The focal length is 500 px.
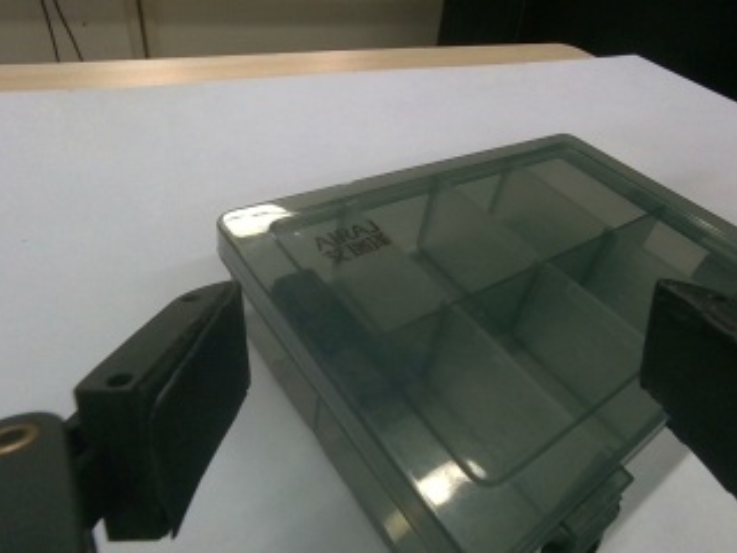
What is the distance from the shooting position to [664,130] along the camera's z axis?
1.378 ft

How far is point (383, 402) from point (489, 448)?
0.029m

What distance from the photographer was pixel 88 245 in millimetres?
217

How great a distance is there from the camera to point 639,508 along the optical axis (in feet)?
0.530

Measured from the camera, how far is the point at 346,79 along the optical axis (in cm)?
38.9

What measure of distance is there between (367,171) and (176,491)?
0.244m

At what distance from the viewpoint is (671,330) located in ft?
0.284

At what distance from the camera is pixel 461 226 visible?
19.4 centimetres

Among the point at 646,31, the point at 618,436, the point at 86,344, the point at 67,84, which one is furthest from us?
the point at 646,31

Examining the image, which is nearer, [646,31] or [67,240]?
[67,240]

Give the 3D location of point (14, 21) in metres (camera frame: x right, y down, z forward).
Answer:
(-0.770, -0.557, 1.127)

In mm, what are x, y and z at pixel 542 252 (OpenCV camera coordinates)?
(69, -10, 195)

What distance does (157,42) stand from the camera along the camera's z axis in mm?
1328

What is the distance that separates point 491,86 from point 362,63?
0.132 metres

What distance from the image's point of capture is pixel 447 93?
1.330ft

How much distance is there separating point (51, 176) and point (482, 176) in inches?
8.14

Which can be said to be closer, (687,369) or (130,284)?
(687,369)
